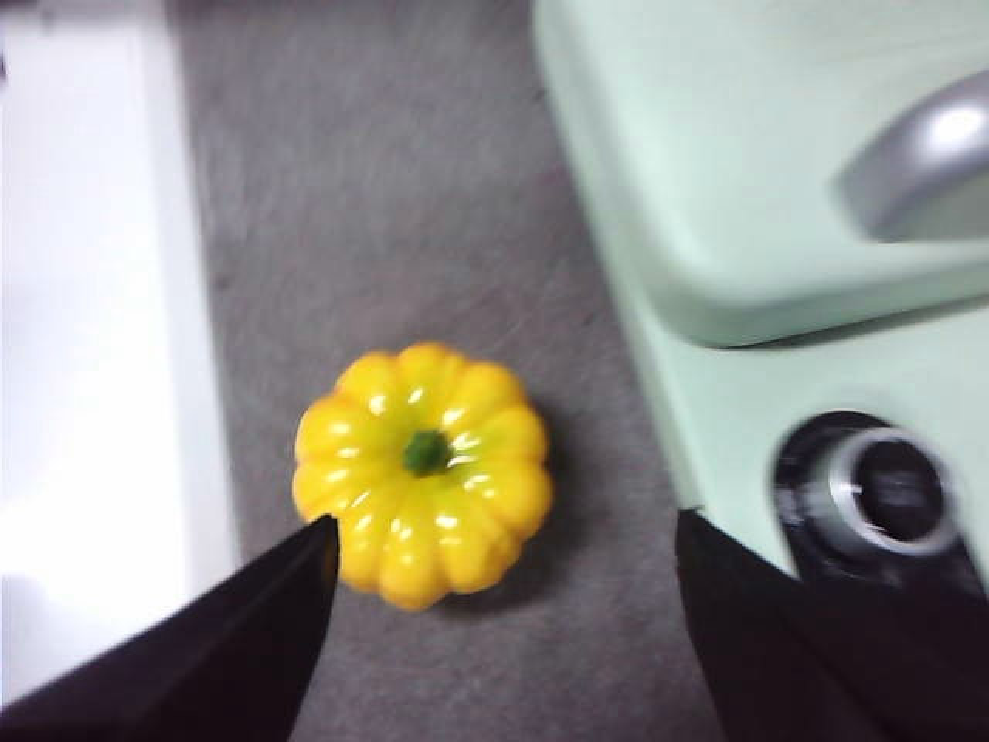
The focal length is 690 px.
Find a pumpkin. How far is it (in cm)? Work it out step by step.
Position in the image: (424, 469)
Edges: (361, 358), (486, 587)
Span in the image = √((486 - 361)² + (587 - 358)²) = 261 px
Real span ≈ 7.9 cm
Depth = focal length × real span / span in the image = 690 × 7.9 / 261 = 20.9 cm
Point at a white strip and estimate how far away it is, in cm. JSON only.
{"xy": [78, 356], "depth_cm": 26.4}
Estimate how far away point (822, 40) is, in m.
0.210
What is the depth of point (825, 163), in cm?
19.5
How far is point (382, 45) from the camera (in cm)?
31.8
